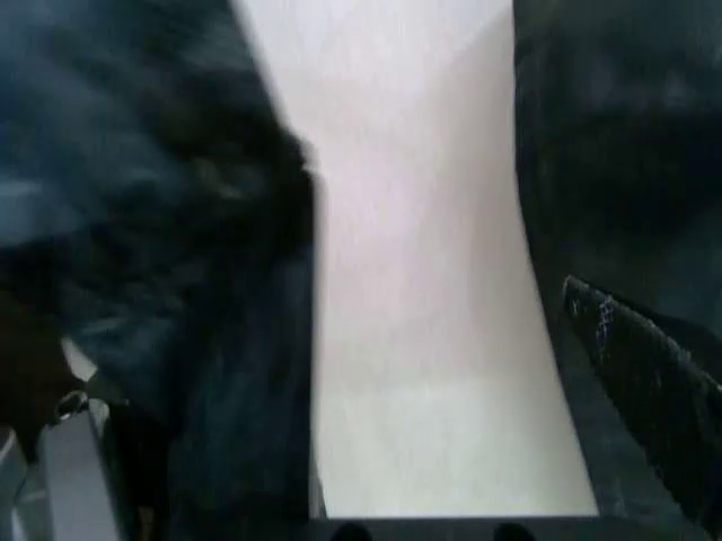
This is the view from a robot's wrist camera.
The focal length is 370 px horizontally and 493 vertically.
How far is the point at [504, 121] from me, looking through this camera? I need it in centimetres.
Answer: Its depth is about 22 centimetres.
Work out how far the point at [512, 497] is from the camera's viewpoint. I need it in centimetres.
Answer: Its depth is about 25 centimetres.
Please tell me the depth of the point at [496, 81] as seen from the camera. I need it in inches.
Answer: The point at [496, 81] sits about 8 inches away.
